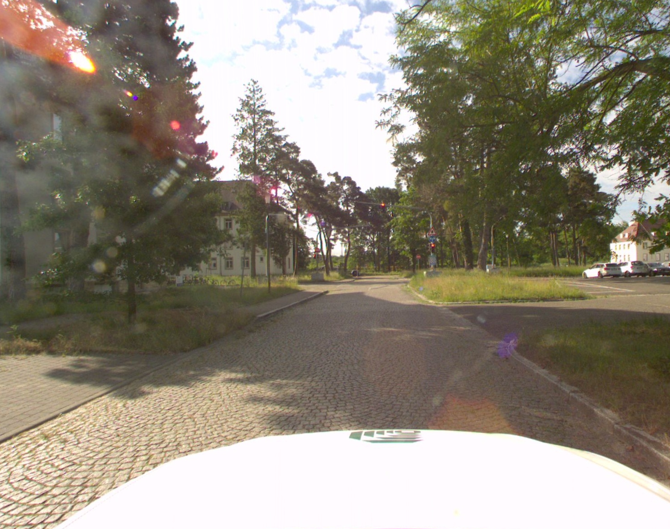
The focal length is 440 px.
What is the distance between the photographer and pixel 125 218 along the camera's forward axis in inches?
453

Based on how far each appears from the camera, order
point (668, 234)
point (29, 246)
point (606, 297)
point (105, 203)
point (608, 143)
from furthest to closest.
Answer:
point (29, 246) > point (606, 297) > point (105, 203) > point (608, 143) > point (668, 234)

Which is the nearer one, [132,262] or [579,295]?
[132,262]

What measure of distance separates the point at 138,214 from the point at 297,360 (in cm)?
680

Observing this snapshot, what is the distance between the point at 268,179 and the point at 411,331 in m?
45.3

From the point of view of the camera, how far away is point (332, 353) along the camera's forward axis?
7.89 m

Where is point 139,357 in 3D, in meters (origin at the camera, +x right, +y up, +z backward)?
(-3.72, -1.79, -8.97)

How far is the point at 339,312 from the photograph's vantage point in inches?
608

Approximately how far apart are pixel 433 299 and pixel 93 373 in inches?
601

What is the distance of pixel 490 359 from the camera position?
722 cm

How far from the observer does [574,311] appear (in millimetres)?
12689

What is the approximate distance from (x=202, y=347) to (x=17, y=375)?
10.5ft

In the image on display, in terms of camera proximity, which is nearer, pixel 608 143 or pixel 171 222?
pixel 608 143

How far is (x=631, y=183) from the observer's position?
26.0 feet

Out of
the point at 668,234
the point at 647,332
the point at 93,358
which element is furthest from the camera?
the point at 93,358

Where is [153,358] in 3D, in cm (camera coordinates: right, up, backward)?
(-344, -180, -893)

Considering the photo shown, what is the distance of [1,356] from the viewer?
30.3ft

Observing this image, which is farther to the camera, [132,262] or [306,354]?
[132,262]

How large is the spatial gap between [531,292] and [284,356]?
45.9ft

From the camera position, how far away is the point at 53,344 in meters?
9.87

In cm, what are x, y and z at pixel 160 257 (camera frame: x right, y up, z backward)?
(-413, 16, -1114)

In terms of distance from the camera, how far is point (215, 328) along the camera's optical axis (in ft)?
36.2

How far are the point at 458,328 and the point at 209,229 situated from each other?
710 centimetres
